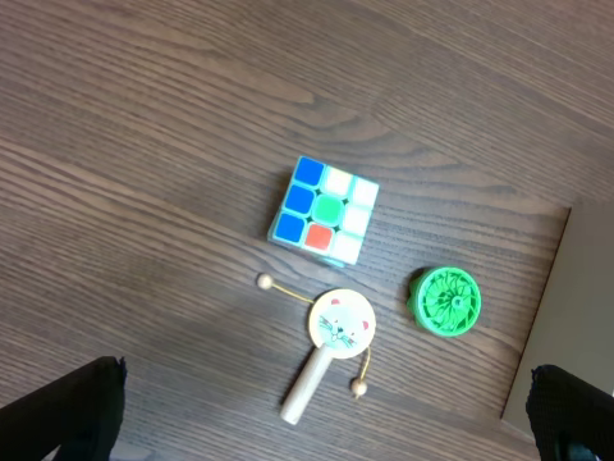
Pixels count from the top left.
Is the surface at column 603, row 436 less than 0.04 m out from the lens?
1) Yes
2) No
2
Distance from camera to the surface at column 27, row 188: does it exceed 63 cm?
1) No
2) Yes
1
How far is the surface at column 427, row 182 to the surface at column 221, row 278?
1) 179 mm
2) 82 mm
1
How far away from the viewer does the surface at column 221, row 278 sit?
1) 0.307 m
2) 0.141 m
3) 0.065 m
1
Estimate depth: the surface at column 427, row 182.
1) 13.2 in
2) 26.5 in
1
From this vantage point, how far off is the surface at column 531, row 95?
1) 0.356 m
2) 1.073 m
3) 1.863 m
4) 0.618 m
1
